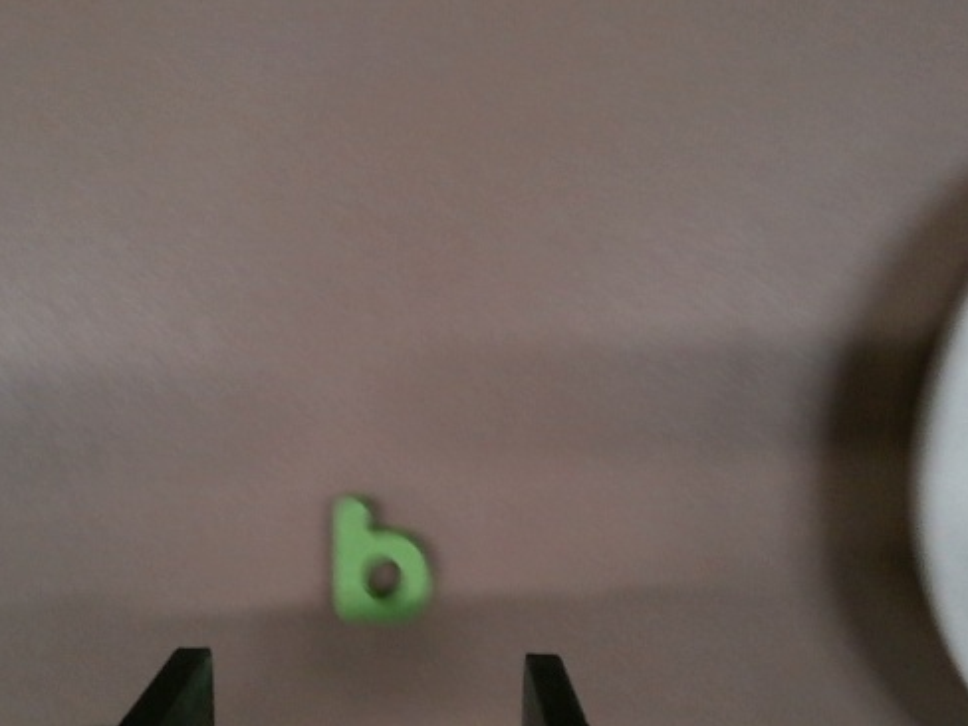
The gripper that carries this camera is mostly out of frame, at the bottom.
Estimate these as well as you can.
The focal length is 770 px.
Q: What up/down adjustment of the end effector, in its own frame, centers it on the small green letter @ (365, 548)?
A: up by 2.4 cm
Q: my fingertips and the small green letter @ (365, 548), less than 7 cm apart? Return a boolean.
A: true
